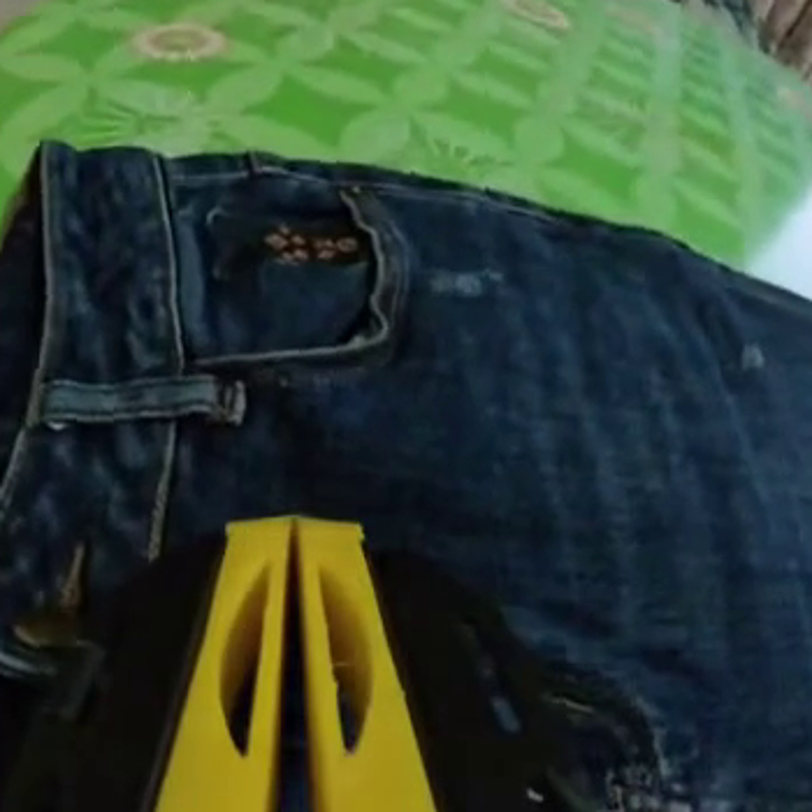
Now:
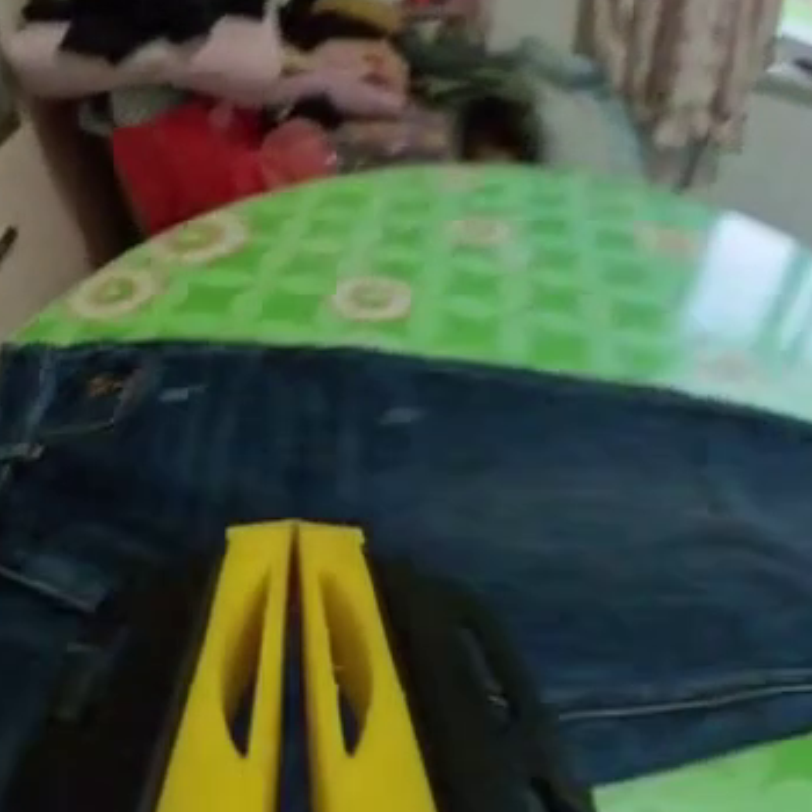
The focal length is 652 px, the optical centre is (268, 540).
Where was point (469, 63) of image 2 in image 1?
out of view
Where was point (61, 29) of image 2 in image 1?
out of view
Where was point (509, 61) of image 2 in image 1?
out of view
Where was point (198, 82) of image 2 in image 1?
out of view
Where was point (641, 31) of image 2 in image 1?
out of view
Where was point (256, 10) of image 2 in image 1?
out of view
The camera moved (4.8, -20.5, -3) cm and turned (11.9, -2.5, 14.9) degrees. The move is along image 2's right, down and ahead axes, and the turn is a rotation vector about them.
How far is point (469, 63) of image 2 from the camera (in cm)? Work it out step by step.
In image 1: out of view, so can't triangulate
Depth ≈ 129.8 cm
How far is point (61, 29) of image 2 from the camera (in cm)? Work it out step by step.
In image 1: out of view, so can't triangulate
Depth ≈ 77.7 cm
